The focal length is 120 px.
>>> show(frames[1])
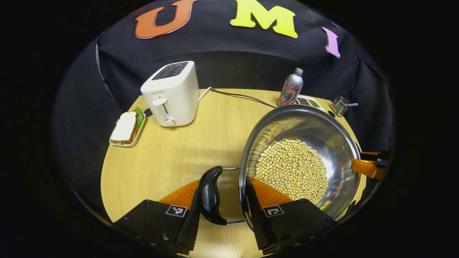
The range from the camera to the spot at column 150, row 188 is 7.5 inches.
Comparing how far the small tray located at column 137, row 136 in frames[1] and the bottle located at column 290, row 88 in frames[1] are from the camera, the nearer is the small tray.
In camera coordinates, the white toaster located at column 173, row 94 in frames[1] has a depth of 8.8 inches.
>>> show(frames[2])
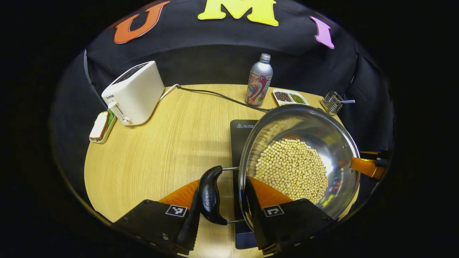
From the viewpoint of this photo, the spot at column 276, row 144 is 8.2 inches away.
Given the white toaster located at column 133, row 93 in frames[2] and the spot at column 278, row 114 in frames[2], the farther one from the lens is the white toaster located at column 133, row 93 in frames[2].
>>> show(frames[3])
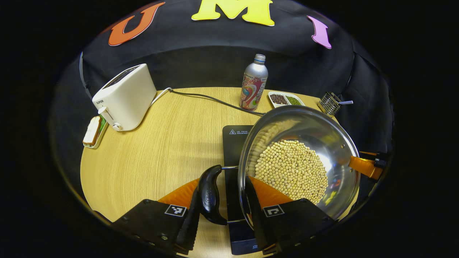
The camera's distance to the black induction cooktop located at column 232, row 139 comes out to 8.2 inches.
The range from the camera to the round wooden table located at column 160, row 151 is 9.2 inches.
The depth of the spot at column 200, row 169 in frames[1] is 9.7 inches.
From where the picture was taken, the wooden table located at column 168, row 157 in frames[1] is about 10.0 inches away.
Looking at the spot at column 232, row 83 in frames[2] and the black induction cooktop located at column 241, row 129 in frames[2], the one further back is the spot at column 232, row 83 in frames[2].
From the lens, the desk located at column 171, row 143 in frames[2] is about 10.2 inches away.
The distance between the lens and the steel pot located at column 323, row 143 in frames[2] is 7.9 inches.
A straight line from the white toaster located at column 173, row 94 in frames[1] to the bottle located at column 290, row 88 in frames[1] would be 13.5 inches long.
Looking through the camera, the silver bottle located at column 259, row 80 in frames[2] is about 10.4 inches away.
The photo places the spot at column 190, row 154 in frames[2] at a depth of 9.7 inches.
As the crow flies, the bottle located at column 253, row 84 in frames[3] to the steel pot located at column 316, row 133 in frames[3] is 7.6 inches.
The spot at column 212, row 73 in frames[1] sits 18.4 inches from the camera.
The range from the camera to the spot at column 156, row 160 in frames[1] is 9.6 inches.
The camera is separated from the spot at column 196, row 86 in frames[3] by 18.6 inches.
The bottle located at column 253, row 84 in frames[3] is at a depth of 10.1 inches.
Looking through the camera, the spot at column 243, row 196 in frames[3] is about 3.9 inches away.
